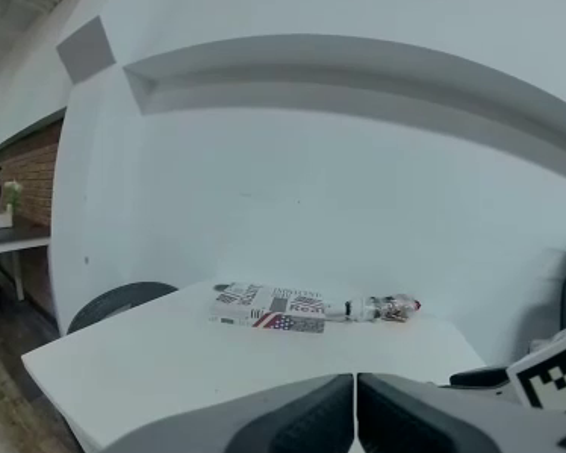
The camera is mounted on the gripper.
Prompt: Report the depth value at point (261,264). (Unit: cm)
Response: Approximately 76.7 centimeters.

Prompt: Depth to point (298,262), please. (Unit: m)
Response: That's 0.720 meters.

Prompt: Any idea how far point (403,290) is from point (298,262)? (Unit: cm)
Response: The distance is about 34.0 centimeters.

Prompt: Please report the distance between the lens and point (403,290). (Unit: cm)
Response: Estimated at 60.3 centimeters.

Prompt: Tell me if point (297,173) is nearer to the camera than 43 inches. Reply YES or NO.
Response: YES

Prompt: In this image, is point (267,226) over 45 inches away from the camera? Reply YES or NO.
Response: NO

